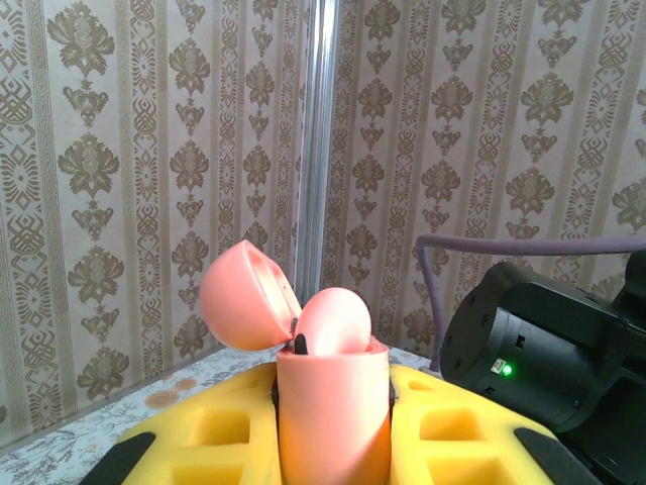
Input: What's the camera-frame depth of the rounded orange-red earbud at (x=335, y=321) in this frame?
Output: ~8.4 cm
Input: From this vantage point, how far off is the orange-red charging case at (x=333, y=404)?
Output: ~6.8 cm
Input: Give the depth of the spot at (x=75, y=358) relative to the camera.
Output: ~48.5 cm
